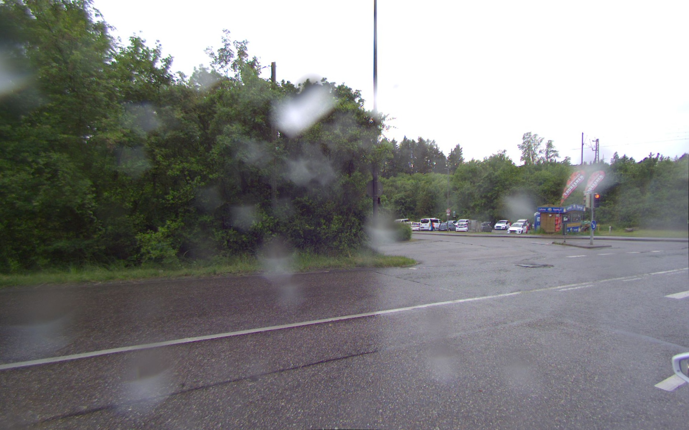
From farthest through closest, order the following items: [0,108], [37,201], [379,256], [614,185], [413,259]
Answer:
[614,185], [413,259], [379,256], [0,108], [37,201]

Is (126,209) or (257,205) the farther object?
(257,205)

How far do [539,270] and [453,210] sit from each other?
6069 cm

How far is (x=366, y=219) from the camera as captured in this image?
13.3 m

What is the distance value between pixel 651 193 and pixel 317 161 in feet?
190

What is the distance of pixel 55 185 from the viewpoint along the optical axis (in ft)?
27.3

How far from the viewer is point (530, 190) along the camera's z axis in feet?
197

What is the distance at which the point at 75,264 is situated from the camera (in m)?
8.55

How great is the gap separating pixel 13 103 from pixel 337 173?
27.8 ft

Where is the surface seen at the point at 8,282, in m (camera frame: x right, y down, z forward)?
(-6.28, 1.15, 6.55)

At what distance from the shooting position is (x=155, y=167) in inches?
345

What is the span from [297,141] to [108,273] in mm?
6838

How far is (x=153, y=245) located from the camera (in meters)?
8.91

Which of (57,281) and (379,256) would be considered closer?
(57,281)

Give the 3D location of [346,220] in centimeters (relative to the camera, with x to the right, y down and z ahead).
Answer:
(-4, 10, 1164)

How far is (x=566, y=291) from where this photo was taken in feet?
23.9

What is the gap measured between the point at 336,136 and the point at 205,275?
199 inches

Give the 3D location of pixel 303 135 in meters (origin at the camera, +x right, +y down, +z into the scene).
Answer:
(-1.28, -2.32, 10.42)

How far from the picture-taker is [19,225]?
755cm

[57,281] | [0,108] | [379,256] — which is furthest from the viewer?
[379,256]

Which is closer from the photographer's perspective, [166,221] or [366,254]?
[166,221]

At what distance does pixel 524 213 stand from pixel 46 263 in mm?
62219

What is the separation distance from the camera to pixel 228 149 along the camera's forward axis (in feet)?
30.4
